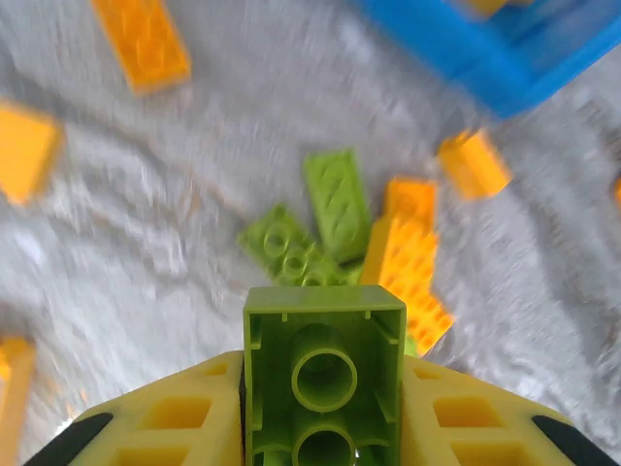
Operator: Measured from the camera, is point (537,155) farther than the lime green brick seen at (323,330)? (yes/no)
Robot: Yes.
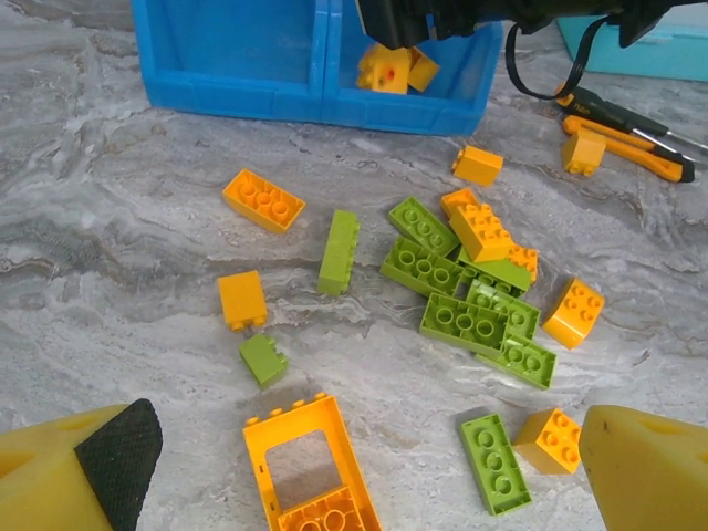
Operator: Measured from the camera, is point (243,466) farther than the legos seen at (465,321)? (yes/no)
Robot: No.
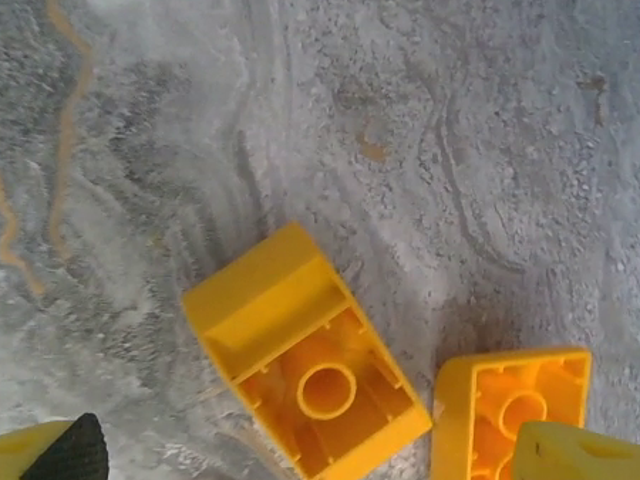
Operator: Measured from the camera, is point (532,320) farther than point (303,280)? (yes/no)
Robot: Yes.
